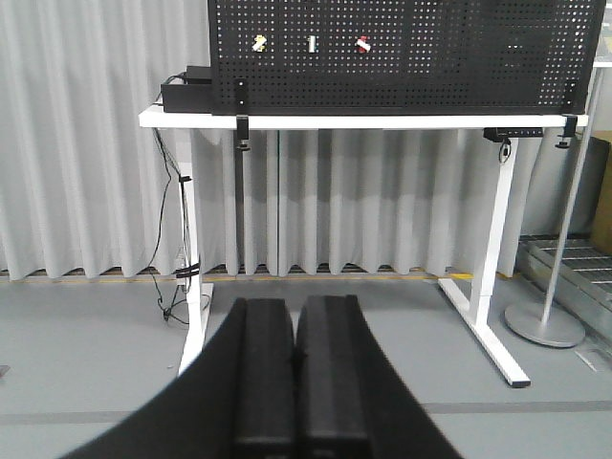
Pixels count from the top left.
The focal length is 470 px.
Operator: How much distance separates the camera from the point at (x=42, y=366)?
Robot: 1.54 meters
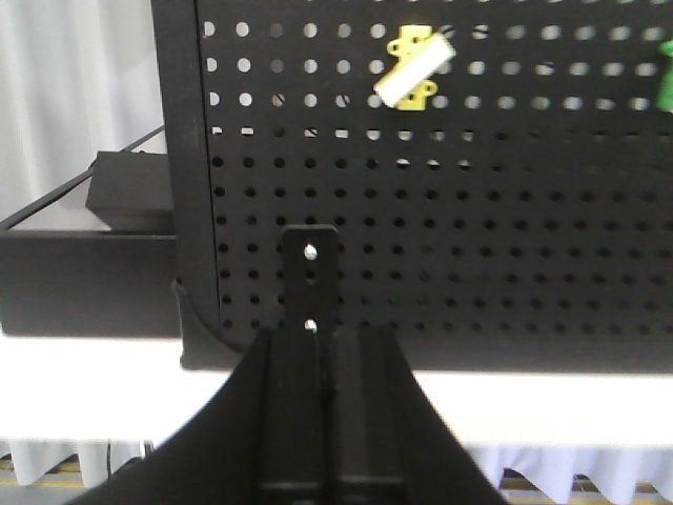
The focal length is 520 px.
Operator: How much distance separates the camera from the point at (x=663, y=250)?
Robot: 0.28 meters
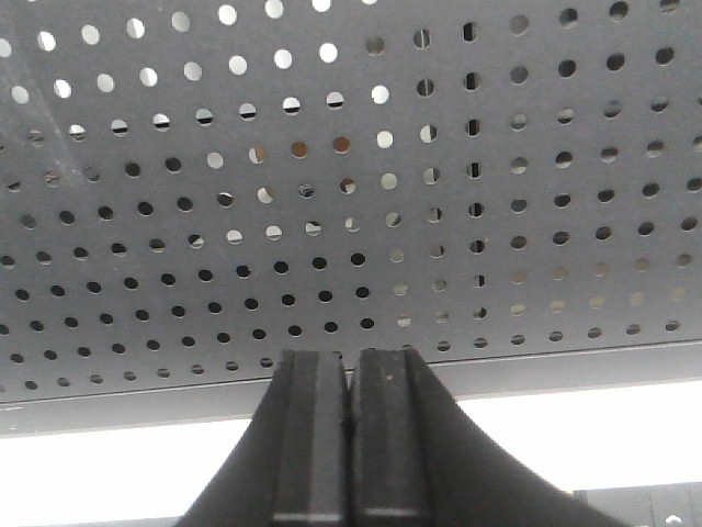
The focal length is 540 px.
Operator: How much distance separates the camera from the point at (x=237, y=388)?
Robot: 0.25 meters
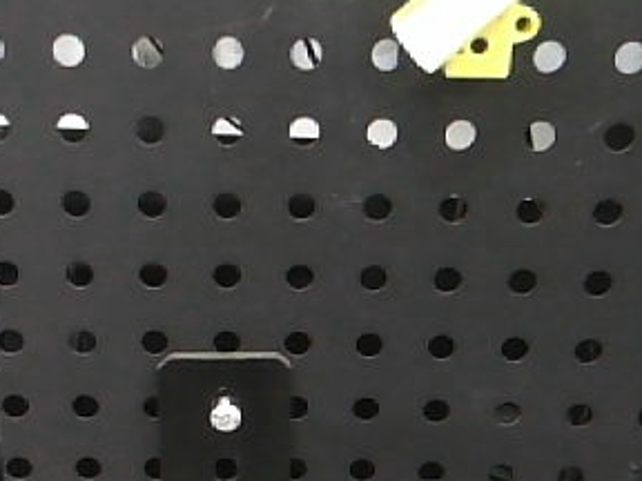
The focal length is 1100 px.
Operator: How much distance separates the camera from the point at (x=524, y=361)?
Robot: 0.24 meters
